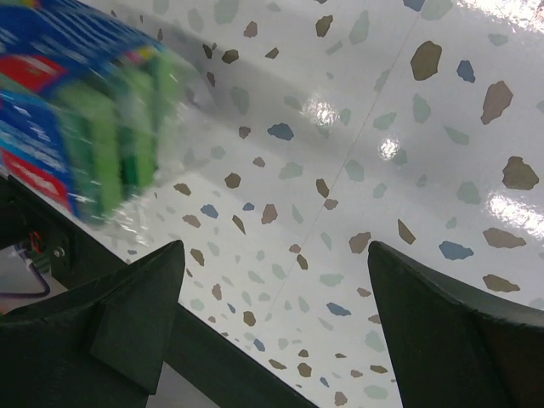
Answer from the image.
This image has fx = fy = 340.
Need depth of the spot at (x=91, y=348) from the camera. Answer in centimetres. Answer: It's 7.4 centimetres away.
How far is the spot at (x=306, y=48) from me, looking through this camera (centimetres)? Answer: Its depth is about 19.9 centimetres.
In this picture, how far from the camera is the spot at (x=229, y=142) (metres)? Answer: Estimated at 0.252 metres.
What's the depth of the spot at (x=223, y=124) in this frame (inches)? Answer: 9.8 inches from the camera.
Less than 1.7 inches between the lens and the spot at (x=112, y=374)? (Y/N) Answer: N
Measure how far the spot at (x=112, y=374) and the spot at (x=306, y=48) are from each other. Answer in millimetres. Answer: It comes to 190 millimetres.
